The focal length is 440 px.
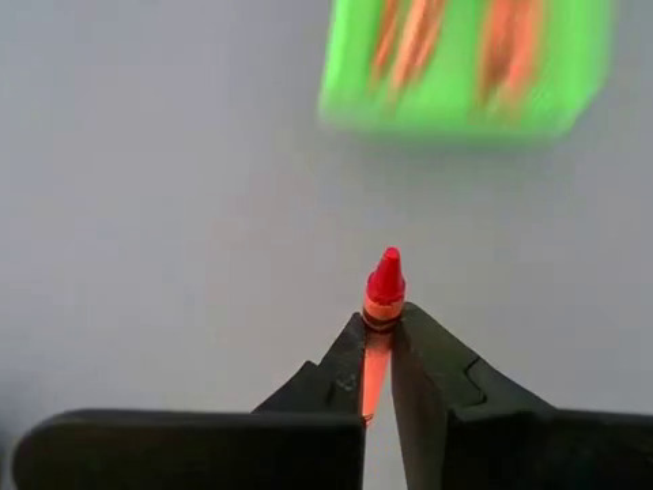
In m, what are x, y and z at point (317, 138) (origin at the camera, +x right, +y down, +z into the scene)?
(-0.005, -0.061, 0.253)

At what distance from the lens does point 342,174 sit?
24.8cm

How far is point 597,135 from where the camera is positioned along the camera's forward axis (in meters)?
0.228

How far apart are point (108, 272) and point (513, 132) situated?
246 mm

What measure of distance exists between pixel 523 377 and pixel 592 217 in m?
0.089

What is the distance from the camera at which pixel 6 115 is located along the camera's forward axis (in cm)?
28.9

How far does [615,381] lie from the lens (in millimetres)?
216

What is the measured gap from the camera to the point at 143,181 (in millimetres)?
267

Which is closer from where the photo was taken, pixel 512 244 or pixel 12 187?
pixel 512 244

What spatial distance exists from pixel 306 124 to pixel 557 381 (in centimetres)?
19.0

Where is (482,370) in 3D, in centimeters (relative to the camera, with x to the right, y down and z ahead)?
(2.5, 2.0, 7.2)

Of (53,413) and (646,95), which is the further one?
(53,413)

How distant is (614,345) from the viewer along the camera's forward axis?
0.217 meters

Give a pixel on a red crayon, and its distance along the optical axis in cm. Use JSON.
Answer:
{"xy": [384, 281], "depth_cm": 9.5}

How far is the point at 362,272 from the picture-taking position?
241 mm

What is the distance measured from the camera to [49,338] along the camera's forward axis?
0.876ft

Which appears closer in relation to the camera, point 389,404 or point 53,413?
point 389,404

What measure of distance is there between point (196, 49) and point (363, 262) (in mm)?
167
